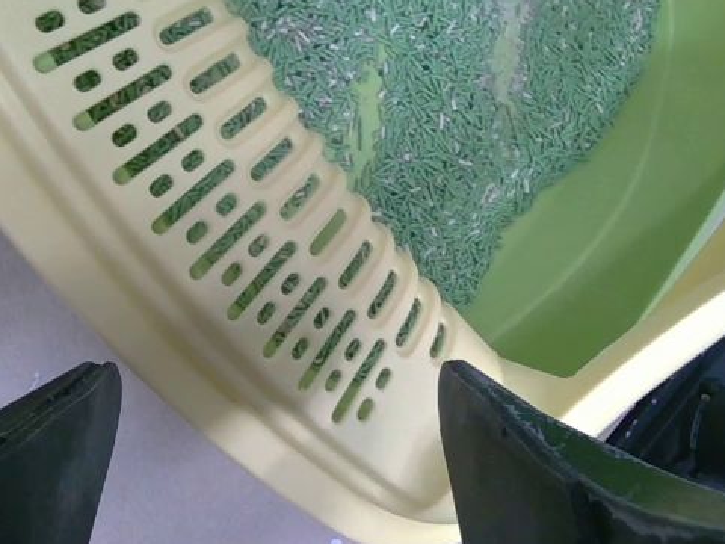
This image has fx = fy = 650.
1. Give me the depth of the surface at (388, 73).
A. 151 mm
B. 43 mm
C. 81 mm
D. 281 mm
D. 281 mm
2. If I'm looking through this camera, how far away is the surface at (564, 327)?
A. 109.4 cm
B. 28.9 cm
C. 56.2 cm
B. 28.9 cm
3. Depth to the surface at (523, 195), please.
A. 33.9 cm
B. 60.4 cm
A. 33.9 cm
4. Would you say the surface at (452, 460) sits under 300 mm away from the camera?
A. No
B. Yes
B. Yes
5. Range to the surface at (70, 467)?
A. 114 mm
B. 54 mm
A. 114 mm
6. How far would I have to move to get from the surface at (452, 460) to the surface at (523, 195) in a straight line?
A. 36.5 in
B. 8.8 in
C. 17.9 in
B. 8.8 in
